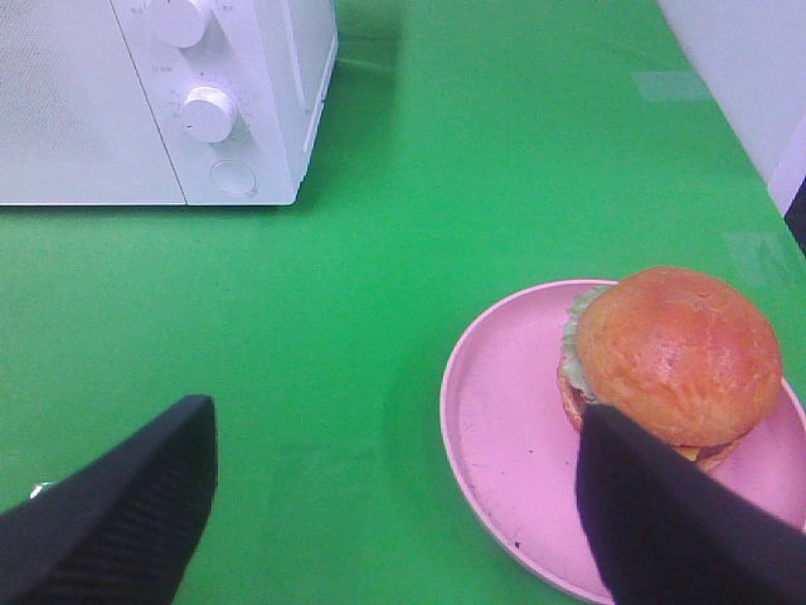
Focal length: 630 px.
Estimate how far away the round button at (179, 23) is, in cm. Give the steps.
True span ≈ 3.8 cm
Edges: (147, 23), (208, 23)
Span in the image = 208 - 147 = 61 px
Distance = focal length · true span / span in the image = 630 · 3.8 / 61 = 39.2 cm
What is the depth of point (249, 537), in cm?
36.2
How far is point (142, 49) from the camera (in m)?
0.427
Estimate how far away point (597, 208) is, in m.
0.531
